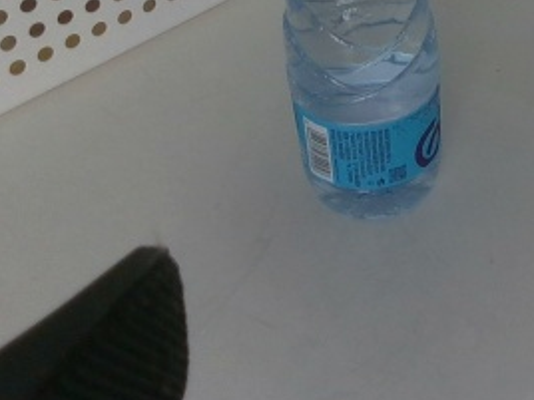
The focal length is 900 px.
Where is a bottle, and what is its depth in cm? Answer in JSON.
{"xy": [359, 30], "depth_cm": 33.5}
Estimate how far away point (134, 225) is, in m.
0.405
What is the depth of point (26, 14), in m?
0.447
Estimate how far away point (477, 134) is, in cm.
44.9
